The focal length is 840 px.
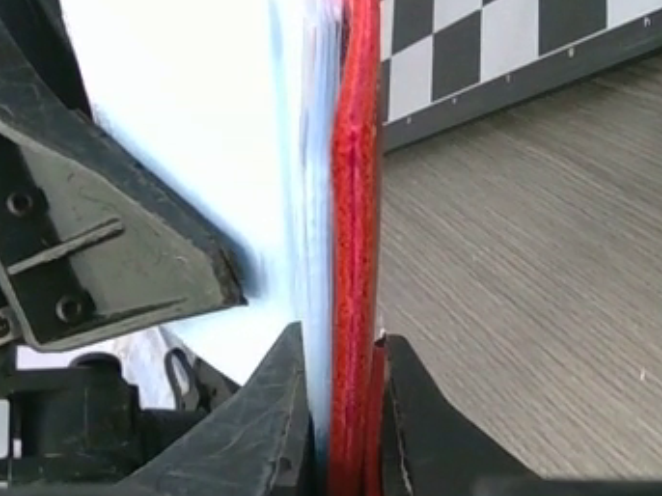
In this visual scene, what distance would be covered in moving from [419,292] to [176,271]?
0.806ft

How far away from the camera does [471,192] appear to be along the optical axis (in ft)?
1.276

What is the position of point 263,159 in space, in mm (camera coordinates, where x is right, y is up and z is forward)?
(-12, 16, 149)

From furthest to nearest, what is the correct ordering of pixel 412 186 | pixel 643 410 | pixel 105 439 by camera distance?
pixel 105 439
pixel 412 186
pixel 643 410

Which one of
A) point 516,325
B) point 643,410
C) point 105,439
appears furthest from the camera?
point 105,439

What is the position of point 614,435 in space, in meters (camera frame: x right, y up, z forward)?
(0.102, -0.067, 0.296)

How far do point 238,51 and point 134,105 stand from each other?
0.045 meters

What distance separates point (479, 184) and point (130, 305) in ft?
0.721

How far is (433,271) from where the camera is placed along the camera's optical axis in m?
0.406

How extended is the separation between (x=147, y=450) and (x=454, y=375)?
216 millimetres

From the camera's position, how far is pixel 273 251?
0.161 metres

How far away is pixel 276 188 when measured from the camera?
150mm

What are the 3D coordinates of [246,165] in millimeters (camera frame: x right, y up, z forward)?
(-15, 15, 155)

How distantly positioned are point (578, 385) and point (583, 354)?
0.012 meters

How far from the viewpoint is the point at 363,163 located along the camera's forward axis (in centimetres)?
10.4

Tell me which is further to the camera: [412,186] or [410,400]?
[412,186]

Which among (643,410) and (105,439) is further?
(105,439)

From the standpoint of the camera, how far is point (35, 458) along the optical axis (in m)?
0.456

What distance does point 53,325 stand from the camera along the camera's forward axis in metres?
0.219

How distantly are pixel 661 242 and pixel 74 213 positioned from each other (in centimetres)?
19.9

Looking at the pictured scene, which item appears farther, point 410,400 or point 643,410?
point 643,410

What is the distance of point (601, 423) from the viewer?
0.302m

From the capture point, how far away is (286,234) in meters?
0.154
